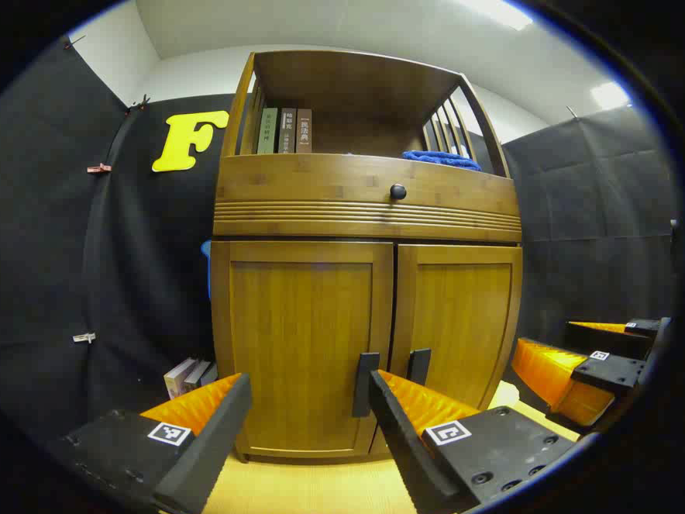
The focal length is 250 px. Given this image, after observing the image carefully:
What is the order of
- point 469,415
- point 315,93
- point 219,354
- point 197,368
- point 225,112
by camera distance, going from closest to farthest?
1. point 469,415
2. point 219,354
3. point 197,368
4. point 315,93
5. point 225,112

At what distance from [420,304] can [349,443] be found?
35.1 cm

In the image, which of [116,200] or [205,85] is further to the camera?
[205,85]

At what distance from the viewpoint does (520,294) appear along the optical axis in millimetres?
395

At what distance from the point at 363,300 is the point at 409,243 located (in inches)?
4.78

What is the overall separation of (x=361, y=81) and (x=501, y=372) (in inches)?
36.46

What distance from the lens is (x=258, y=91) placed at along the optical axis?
535 mm

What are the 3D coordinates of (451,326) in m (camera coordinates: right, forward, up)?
(0.188, 0.378, -0.132)

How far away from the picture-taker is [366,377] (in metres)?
0.338

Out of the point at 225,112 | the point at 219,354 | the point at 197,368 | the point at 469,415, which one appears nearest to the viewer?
the point at 469,415

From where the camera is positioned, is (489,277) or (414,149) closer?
(489,277)

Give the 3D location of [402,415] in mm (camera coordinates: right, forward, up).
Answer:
(31, 92, -83)

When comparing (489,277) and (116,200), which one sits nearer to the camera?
(489,277)

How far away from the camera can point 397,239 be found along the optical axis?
1.243ft

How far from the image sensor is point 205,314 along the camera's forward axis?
0.720 metres

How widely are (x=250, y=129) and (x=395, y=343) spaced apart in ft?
2.013

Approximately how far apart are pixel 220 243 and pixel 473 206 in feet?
1.381

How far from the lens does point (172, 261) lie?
690mm

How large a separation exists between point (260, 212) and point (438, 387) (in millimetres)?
460

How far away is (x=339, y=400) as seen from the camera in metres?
0.359

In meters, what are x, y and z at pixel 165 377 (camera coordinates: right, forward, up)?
(-0.405, 0.406, -0.329)

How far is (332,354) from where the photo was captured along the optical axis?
1.176 ft

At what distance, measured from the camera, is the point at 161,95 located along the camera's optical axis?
0.732 m
